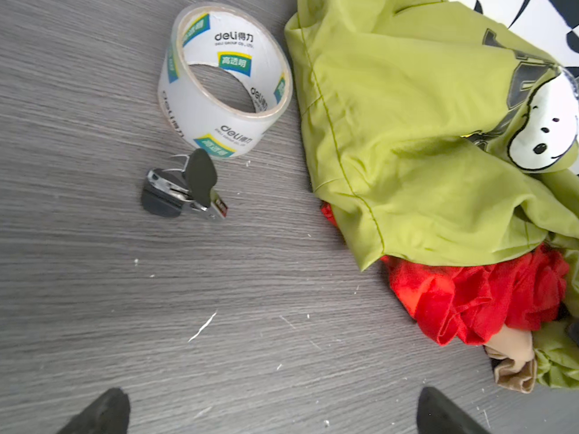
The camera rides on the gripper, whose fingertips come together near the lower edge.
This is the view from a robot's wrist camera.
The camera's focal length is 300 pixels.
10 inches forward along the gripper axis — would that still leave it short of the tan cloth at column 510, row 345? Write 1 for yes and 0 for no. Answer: 0
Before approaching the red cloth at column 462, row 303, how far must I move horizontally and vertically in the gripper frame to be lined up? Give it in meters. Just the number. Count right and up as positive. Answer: (0.188, -0.090)
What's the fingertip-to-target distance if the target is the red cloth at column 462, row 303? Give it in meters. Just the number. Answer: 0.265
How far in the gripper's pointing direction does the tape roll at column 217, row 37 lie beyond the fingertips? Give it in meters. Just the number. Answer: 0.205
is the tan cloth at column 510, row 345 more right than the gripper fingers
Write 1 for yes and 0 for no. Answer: 1
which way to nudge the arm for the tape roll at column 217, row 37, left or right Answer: left
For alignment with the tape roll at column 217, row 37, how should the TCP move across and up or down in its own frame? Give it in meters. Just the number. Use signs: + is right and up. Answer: (-0.035, 0.114)
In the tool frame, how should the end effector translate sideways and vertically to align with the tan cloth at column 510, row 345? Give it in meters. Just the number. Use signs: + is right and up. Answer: (0.252, -0.142)
